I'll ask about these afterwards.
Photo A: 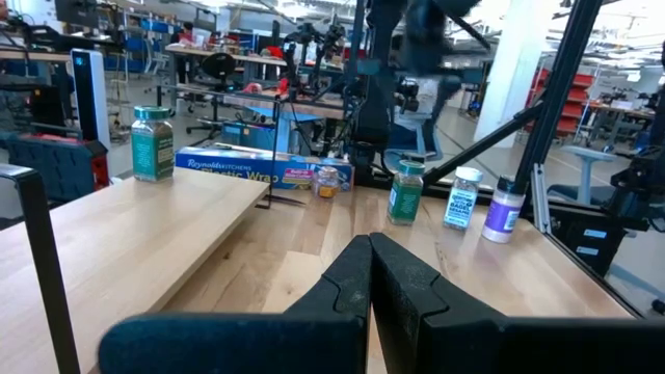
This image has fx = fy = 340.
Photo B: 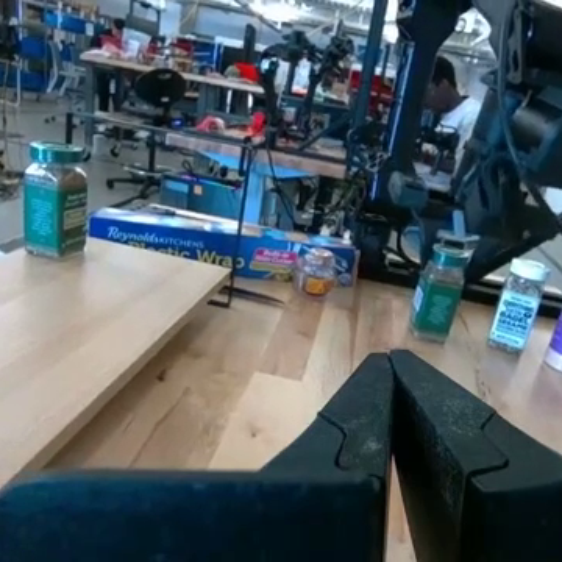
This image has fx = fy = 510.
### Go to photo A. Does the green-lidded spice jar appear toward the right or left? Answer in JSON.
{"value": "left"}

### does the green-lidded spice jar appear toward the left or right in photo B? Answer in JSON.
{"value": "left"}

